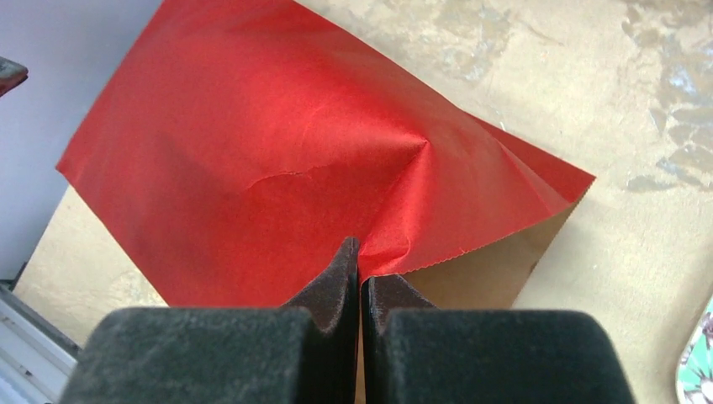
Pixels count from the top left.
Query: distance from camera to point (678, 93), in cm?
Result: 28.3 centimeters.
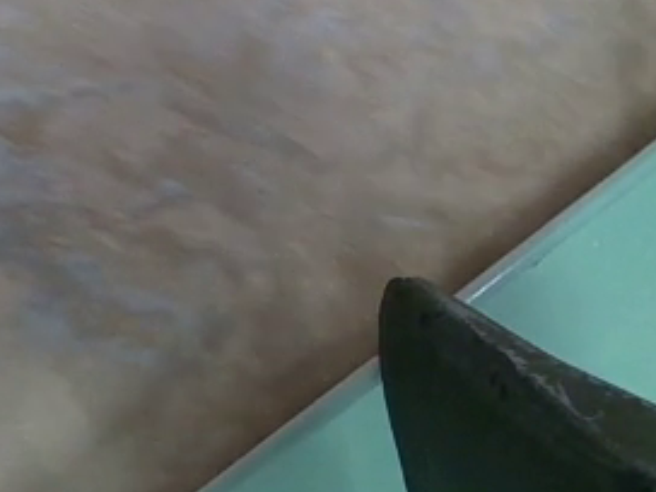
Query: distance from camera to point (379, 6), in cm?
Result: 16.4 centimeters.
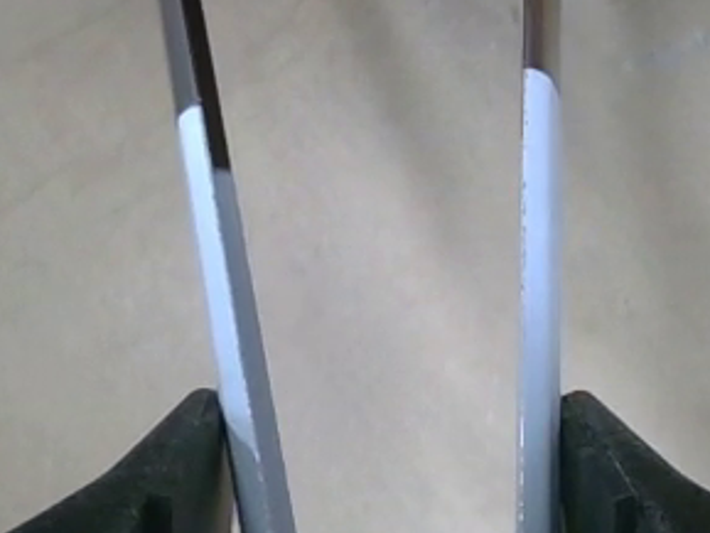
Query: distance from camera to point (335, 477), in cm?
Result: 25.4 centimeters.
